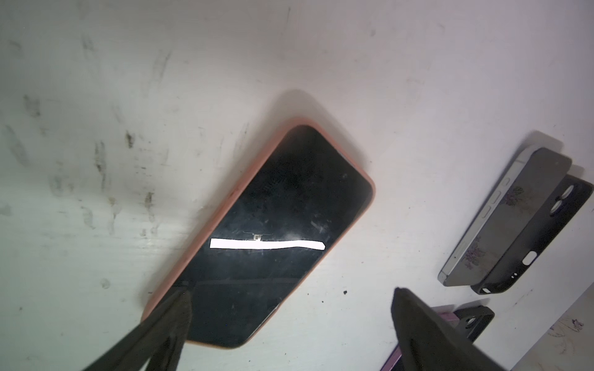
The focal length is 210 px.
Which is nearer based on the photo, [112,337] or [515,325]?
[112,337]

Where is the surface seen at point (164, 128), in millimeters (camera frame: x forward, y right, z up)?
(93, -57, 23)

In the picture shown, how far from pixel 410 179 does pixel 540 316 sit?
544 millimetres

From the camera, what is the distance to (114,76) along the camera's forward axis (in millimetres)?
81

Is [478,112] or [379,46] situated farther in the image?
[478,112]

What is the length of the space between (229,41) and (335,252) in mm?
139

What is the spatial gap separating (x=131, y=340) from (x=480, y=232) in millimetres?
261

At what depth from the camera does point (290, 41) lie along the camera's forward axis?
94 mm

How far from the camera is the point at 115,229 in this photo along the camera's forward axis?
0.339 feet

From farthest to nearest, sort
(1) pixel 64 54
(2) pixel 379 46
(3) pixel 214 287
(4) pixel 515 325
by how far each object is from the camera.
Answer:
(4) pixel 515 325 → (3) pixel 214 287 → (2) pixel 379 46 → (1) pixel 64 54

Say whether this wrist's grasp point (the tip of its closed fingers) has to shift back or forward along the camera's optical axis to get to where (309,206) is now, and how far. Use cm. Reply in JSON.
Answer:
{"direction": "forward", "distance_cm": 2.9}

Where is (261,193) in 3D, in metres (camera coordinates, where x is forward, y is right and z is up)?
(0.111, -0.017, -0.005)

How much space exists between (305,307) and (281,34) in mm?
178

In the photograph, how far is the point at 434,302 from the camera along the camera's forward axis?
242mm

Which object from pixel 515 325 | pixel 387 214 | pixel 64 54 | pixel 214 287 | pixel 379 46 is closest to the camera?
pixel 64 54

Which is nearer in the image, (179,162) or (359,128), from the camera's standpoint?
(179,162)

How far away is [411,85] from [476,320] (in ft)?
1.115

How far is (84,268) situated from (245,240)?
0.081 m

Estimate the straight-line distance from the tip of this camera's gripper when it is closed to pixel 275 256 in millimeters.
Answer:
39

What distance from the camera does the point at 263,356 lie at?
0.601 ft

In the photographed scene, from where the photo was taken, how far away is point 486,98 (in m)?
0.142

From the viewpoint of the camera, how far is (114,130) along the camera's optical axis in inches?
3.44

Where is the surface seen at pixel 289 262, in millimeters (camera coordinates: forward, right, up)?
(136, -3, -48)

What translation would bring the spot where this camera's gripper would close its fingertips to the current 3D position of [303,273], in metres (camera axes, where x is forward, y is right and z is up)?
(0.050, 0.008, -0.008)

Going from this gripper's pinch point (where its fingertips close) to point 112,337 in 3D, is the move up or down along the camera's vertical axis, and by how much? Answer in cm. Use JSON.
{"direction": "down", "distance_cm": 3.8}

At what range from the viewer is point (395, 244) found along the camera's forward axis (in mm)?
175

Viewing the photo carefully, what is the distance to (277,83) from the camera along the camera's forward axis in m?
0.099
